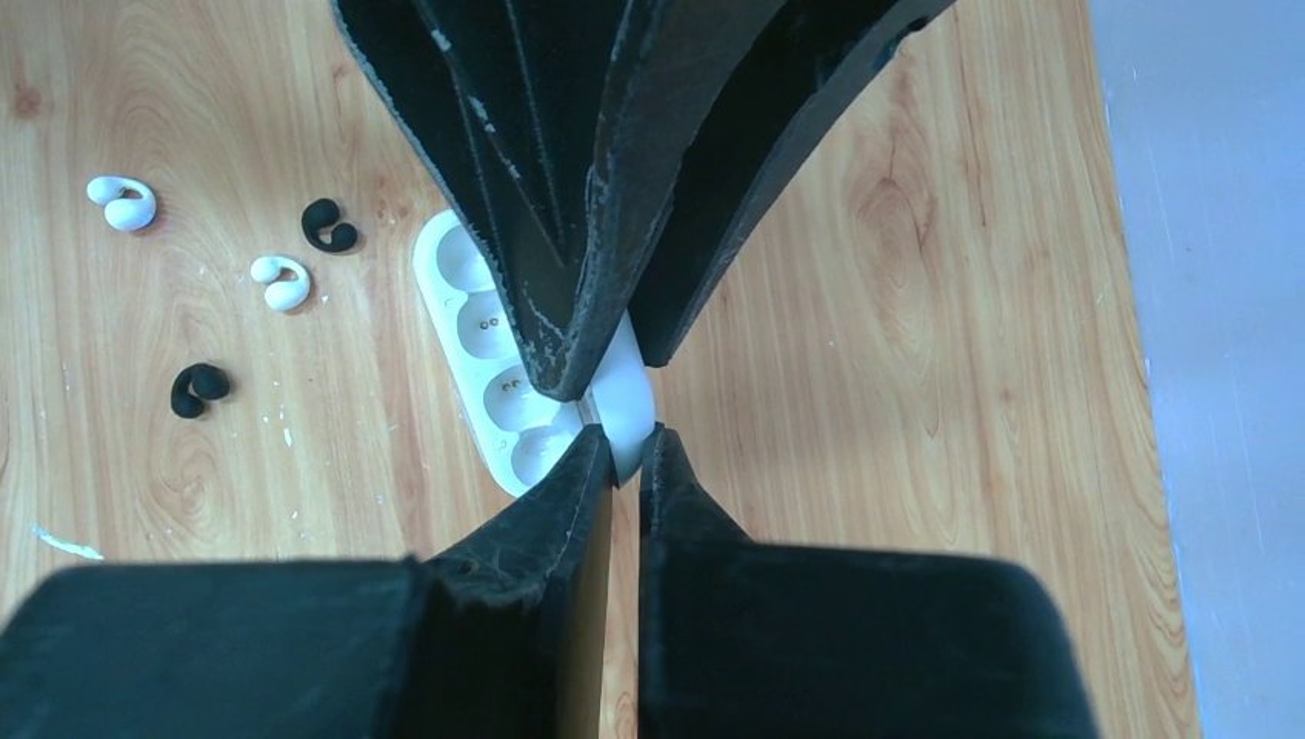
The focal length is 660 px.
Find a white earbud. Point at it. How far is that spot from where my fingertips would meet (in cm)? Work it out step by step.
Where the fingertips would meet: pixel (619, 445), depth: about 14.9 cm
White earbud: pixel (128, 211), depth: about 30.6 cm
Ahead = object depth - fingertip depth = 30.6 - 14.9 = 15.7 cm
Right of the fingertips: about -23.6 cm
Down from the fingertips: about -9.0 cm
Total distance = sqrt(ahead^2 + right^2 + down^2) = sqrt(15.7^2 + (-23.6)^2 + (-9.0)^2) = 29.7 cm
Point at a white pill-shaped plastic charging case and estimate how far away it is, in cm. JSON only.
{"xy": [524, 424], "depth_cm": 14.5}
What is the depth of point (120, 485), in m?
0.310
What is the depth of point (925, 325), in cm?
38.2
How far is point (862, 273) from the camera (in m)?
0.377
